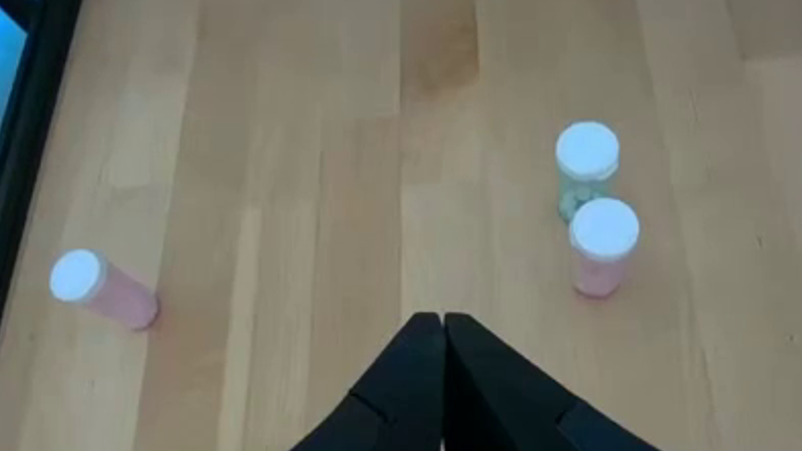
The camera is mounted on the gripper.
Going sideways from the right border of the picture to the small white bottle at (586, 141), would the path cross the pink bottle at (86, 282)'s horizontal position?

no

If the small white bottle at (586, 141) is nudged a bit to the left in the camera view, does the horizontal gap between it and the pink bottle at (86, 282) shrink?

yes

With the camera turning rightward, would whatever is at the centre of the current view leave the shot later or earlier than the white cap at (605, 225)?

earlier

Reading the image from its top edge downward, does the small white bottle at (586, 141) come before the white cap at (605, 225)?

yes

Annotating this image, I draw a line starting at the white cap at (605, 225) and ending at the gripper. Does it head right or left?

left

